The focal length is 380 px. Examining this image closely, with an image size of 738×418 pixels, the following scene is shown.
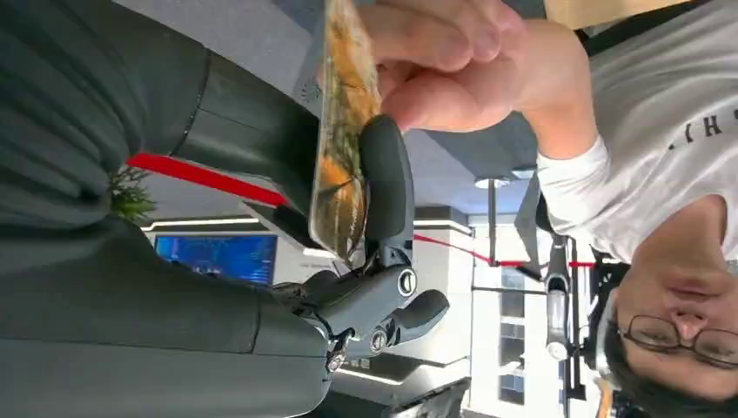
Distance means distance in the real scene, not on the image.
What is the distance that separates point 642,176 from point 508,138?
7.582ft

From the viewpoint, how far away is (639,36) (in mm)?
655

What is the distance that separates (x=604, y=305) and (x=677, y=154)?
1183 mm

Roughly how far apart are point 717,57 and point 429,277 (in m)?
4.378

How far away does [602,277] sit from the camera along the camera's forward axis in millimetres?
1654

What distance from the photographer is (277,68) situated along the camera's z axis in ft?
6.684

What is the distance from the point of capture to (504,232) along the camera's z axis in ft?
14.405

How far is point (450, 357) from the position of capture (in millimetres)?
4626

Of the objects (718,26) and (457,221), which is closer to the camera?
(718,26)

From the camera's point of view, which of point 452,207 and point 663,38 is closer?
point 663,38

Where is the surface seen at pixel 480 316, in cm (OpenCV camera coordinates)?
(145.6, 137.6, 493.6)

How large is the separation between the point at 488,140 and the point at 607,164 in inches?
93.24

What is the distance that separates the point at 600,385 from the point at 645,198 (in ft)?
4.176

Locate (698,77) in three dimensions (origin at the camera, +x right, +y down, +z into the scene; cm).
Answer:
(52.3, -21.3, 59.3)

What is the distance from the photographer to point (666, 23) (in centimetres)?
63.3

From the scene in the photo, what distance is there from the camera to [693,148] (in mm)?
573

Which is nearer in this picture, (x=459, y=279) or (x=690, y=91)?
(x=690, y=91)

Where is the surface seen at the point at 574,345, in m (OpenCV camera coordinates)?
(0.880, 0.573, 1.605)

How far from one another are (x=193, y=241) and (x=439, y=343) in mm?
3879

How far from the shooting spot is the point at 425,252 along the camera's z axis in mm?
4924

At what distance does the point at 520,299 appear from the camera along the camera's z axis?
4.734m
